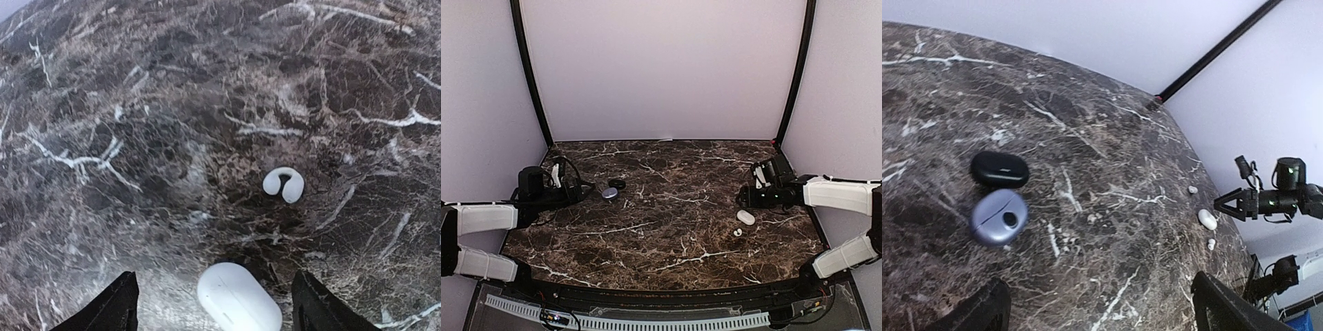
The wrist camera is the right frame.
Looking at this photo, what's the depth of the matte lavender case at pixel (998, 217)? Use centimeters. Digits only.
19.4
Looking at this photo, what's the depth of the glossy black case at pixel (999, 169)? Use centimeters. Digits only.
22.8
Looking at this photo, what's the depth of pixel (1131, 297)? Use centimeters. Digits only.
26.9
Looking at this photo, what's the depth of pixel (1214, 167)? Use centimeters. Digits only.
81.9
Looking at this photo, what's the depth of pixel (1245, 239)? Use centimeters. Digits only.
73.1
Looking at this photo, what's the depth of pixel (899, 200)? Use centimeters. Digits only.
15.9
